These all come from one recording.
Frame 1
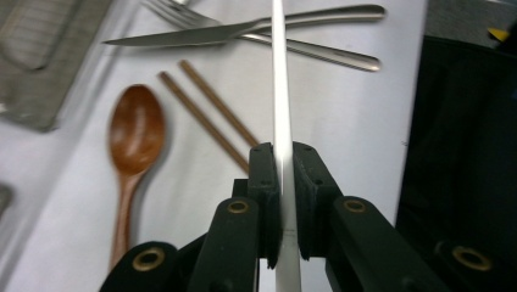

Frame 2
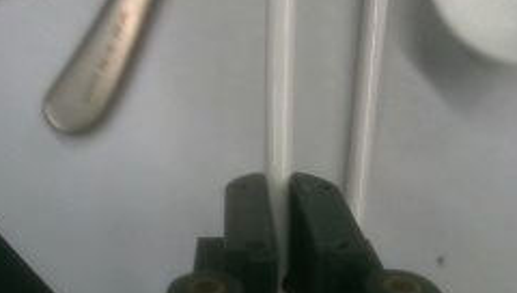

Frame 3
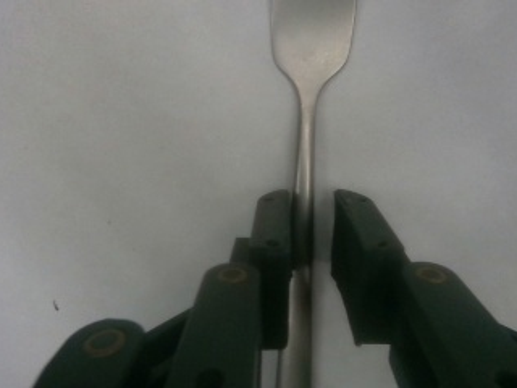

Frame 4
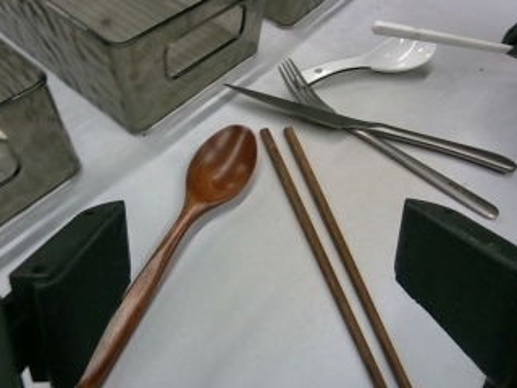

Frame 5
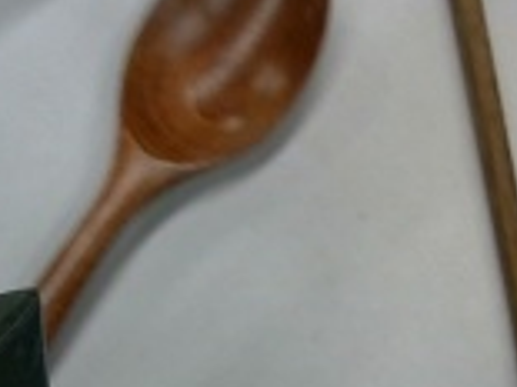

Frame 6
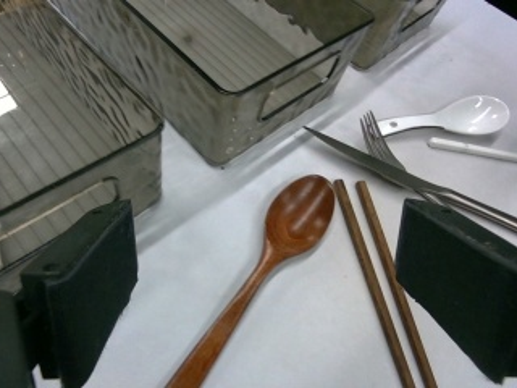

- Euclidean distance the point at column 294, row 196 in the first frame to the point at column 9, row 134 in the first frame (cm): 23.1
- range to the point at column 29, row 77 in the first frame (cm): 17.1
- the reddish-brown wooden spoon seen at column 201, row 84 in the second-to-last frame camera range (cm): 17.2
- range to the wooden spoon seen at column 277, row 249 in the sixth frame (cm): 23.0
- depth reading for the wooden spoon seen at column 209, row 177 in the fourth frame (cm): 22.8
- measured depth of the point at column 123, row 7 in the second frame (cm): 14.1
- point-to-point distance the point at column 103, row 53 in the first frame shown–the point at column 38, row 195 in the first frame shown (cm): 12.0
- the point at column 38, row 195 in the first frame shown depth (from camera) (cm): 18.9
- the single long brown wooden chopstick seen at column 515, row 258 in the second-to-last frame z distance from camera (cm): 17.4
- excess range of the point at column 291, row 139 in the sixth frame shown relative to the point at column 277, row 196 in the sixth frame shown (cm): 4.4
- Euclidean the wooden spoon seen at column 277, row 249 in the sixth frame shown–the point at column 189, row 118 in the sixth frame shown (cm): 10.9
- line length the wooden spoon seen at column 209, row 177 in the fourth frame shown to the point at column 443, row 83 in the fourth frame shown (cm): 24.7
